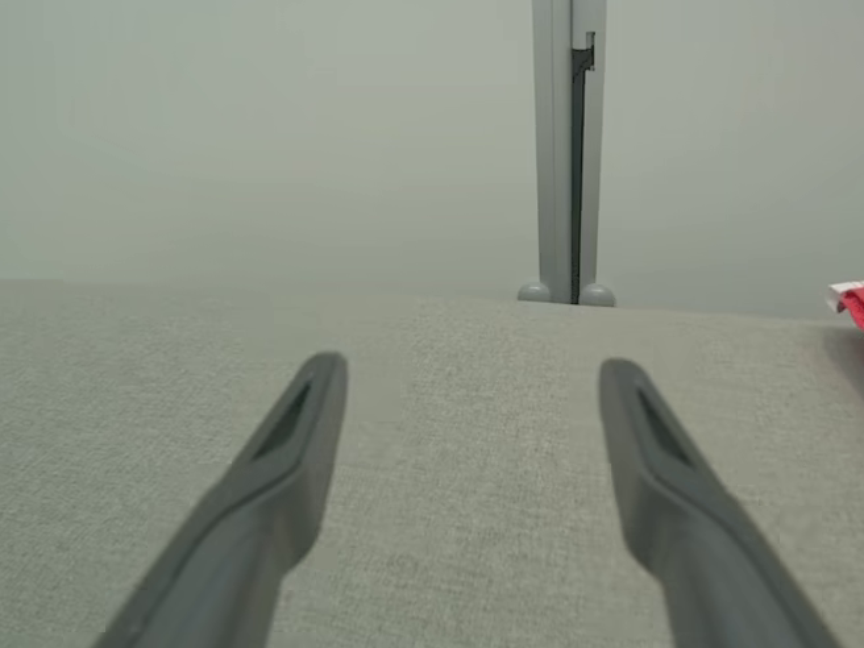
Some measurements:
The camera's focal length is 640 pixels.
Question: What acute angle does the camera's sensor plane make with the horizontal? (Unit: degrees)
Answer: 62°.

